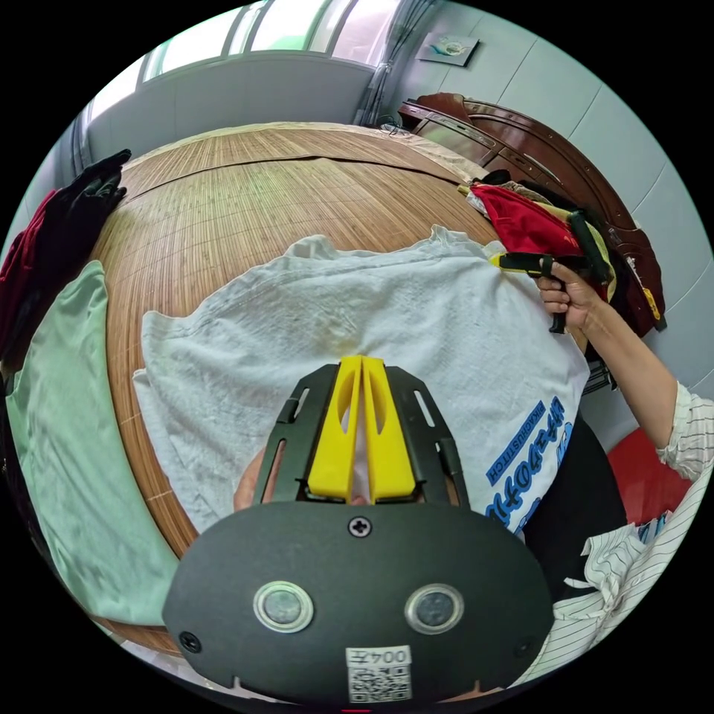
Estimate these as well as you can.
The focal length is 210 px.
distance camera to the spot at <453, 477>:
0.064 metres
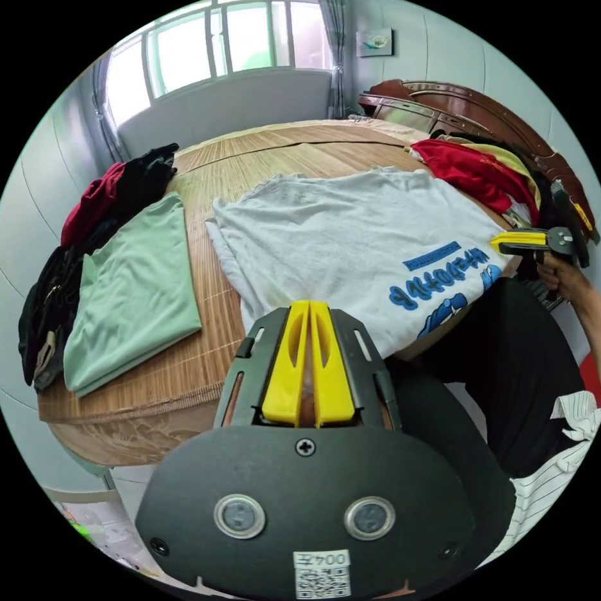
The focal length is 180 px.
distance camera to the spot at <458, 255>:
0.253 metres
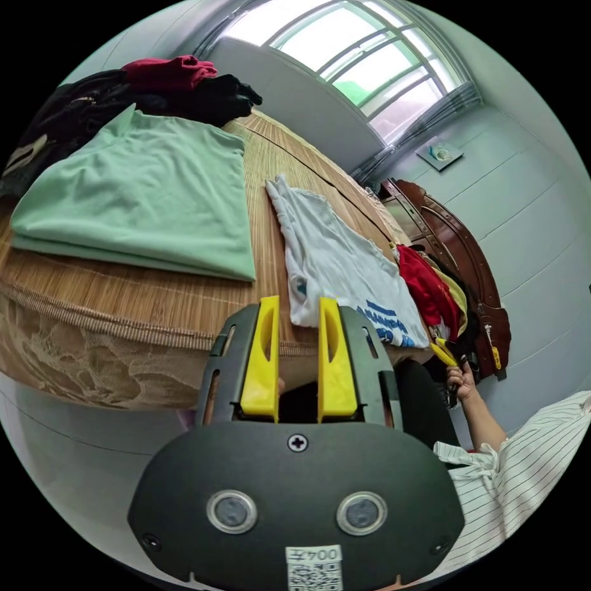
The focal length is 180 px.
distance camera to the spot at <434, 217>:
1.671 metres
